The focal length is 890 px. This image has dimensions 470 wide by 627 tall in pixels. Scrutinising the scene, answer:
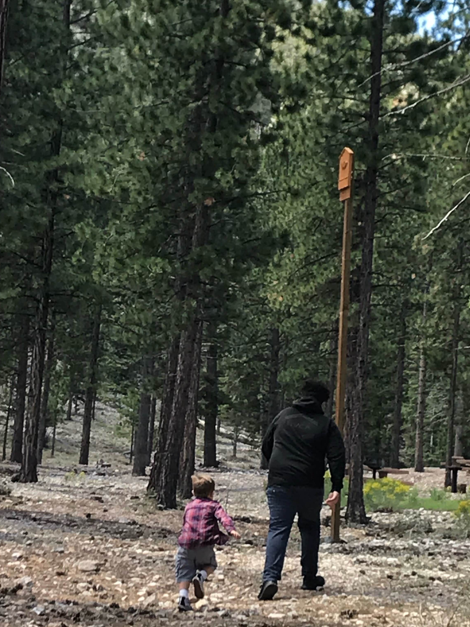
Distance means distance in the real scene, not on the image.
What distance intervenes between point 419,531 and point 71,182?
10.9m

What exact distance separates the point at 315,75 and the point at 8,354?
13.6 meters

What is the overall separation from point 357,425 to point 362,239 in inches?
130

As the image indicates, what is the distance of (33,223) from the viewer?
19.0m

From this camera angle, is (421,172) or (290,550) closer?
(290,550)

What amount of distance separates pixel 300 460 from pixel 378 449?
4044cm

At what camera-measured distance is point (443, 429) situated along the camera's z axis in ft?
162

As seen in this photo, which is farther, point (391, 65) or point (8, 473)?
point (8, 473)

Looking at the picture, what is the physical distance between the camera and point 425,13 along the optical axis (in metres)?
15.5

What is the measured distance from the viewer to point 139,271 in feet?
59.4

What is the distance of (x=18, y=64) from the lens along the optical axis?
55.1ft

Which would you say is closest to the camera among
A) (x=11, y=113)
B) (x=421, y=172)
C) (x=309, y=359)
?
(x=11, y=113)

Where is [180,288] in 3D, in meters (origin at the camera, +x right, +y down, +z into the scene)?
(-1.07, -0.49, 17.51)

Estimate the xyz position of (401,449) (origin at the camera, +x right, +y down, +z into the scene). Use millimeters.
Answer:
(11124, 9059, 59882)

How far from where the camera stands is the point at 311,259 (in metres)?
23.8

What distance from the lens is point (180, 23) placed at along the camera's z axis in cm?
1686

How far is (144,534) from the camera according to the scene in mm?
11912

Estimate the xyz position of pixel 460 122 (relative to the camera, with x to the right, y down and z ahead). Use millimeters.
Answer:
(4569, -3865, 17991)

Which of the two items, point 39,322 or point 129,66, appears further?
point 39,322

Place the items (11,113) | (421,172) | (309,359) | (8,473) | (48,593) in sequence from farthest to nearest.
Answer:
(309,359)
(8,473)
(421,172)
(11,113)
(48,593)

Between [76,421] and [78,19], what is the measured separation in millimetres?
43223

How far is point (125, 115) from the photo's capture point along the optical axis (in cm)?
1760

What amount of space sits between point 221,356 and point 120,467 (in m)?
9.12
